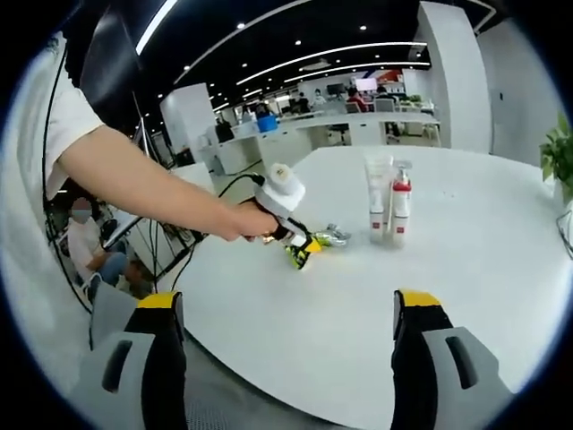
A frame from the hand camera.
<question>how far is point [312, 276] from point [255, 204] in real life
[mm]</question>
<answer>173</answer>
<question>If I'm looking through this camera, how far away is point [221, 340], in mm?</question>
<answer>256</answer>
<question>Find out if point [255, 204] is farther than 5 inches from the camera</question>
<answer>Yes</answer>
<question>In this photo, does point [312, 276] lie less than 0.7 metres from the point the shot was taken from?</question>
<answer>Yes</answer>
